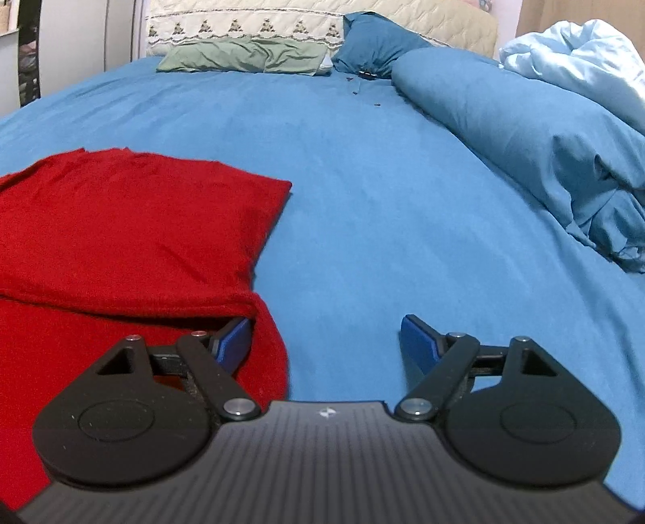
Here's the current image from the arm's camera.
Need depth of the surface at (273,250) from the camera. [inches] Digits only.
7.1
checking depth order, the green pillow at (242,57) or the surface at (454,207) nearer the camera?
surface at (454,207)
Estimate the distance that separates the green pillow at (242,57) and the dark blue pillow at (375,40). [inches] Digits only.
22.9
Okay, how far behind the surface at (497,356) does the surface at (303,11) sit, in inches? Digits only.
38.2
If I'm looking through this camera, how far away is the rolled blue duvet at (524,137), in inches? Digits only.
12.3
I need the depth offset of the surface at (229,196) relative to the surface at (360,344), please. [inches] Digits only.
2.6
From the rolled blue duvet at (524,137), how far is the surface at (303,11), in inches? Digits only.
50.9
